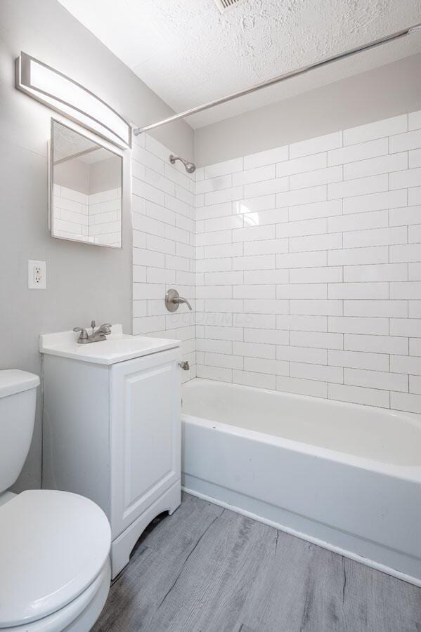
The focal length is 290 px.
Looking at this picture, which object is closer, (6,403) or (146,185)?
(6,403)

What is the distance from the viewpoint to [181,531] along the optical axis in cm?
139

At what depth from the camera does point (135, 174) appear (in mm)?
1839

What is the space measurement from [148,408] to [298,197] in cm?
171

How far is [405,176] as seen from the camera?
1719 mm

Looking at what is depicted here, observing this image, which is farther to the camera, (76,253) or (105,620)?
(76,253)

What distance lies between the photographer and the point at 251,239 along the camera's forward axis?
2.22 m

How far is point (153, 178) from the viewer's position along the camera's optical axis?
1.99 meters

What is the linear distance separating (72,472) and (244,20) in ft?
7.63

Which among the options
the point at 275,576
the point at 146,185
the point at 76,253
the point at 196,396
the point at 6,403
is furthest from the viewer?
the point at 196,396

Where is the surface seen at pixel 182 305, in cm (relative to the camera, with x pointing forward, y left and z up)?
(231, 23, 8)

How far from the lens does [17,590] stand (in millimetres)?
646

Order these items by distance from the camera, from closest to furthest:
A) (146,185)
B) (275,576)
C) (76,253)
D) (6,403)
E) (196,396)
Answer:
(6,403) → (275,576) → (76,253) → (146,185) → (196,396)

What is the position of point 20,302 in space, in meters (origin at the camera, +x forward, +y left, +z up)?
(1.24, 0.82, 0.06)

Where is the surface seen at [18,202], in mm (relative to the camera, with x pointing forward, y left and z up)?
(1220, 813, 481)

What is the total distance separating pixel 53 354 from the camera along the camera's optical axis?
1282 millimetres

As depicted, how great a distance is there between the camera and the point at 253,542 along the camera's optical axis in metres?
1.33

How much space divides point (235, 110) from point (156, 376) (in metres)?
2.07

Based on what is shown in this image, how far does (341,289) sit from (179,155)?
5.23 ft

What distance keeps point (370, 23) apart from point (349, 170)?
0.69 meters

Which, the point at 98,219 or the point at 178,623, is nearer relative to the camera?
the point at 178,623

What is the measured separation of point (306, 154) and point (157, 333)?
1.63 metres

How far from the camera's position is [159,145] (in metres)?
2.04
